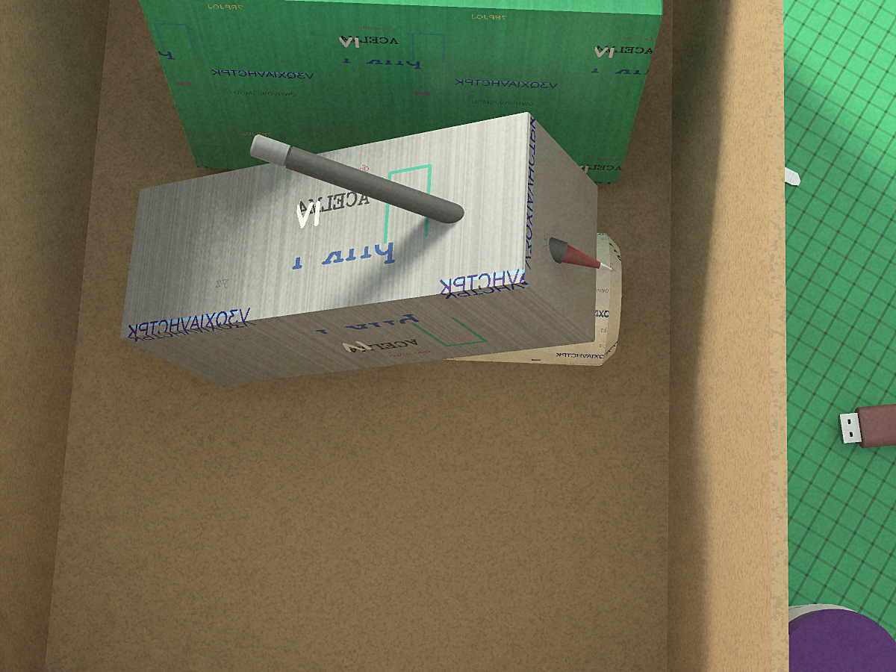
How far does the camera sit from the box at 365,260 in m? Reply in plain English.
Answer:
It's about 0.554m away.
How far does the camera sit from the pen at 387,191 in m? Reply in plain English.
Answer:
It's about 0.536m away.
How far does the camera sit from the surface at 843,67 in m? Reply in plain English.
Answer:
It's about 0.725m away.
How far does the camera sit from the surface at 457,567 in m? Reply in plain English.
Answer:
It's about 0.670m away.
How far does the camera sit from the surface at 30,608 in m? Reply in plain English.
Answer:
It's about 0.633m away.
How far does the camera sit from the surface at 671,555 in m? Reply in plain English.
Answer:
It's about 0.660m away.
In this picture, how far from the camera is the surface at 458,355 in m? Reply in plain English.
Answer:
Looks like 0.600m.
